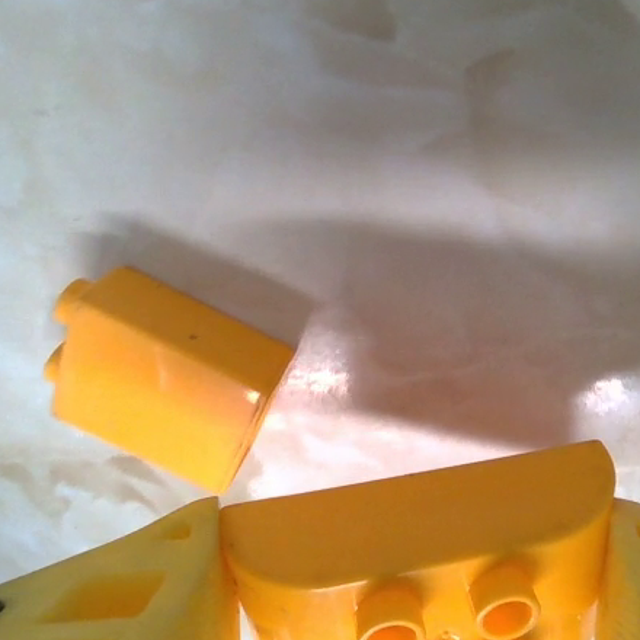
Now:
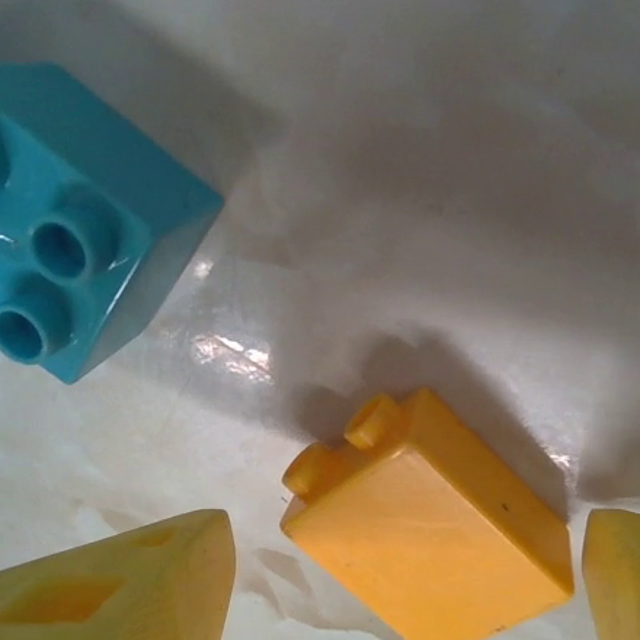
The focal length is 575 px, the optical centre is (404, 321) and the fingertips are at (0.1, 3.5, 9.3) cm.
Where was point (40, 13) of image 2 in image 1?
out of view
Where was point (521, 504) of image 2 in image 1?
[210, 329]
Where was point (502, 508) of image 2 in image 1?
[190, 338]
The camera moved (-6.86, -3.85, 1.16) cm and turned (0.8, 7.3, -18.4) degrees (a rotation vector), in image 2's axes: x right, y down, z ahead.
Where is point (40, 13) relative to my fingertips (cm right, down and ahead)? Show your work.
Match in image 1: out of view, so can't triangulate
Depth ≈ 8.1 cm
Right of the camera = (x − centre x) × depth / focal length = (40 − 404) × 8.1 / 575 = -5.1 cm
Down from the camera = (y − centre y) × depth / focal length = (13 − 321) × 8.1 / 575 = -4.3 cm
From the fingertips = (right, down, depth) − fingertips = (-5.1, -4.3, 8.1) − (0.1, 3.5, 9.3) = (-5.2, -7.8, -1.2) cm
Is that point where the fingertips would close? no
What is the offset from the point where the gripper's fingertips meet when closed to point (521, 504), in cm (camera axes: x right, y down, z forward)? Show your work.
Match in image 1: (210, 329)
Lens distortion: small
With the camera's turn undone = (210, 329) rotated by (-0.8, -7.3, 18.4) degrees = (132, 261)
Parallax in x = 132 − 521 = -389 px
Pixels from centre = 132 − 404 = -272 px
Depth = (focal length × move right − pixels from centre × move ahead) / parallax = (575 × (-6.86) − (-272) × 1.16) / (-389) = (-3944.5 − (-315.52)) / (-389) = -3628.98 / (-389) = 9.3 cm
Right of the camera = (x − centre x) × depth / focal length = (521 − 404) × 9.3 / 575 = 1.9 cm
Down from the camera = (y − centre y) × depth / focal length = (504 − 321) × 9.3 / 575 = 3.0 cm
From the fingertips = (right, down, depth) − fingertips = (1.9, 3.0, 9.3) − (0.1, 3.5, 9.3) = (1.8, -0.5, 0.0) cm
Is that point where the fingertips would close? yes
